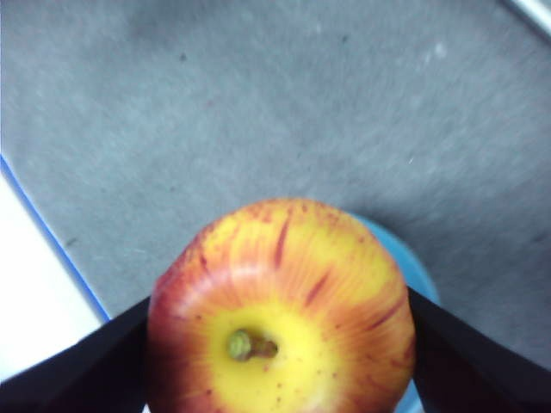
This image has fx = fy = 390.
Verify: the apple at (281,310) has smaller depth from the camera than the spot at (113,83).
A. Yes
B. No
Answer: A
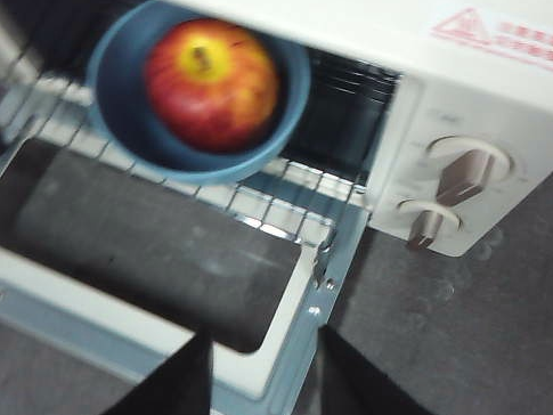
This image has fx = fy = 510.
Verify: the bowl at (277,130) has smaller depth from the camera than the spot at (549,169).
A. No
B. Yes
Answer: A
